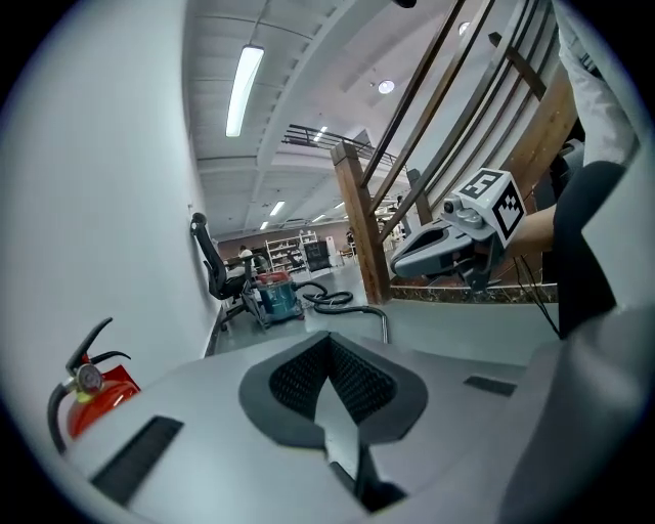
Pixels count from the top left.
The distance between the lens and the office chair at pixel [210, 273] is 1.29 m.
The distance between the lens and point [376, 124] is 4.65 m.
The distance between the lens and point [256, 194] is 3.96 m.
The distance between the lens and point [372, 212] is 1.09 m.
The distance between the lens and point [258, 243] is 6.04 m.
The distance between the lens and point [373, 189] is 5.20 m.
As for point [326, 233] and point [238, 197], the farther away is point [326, 233].
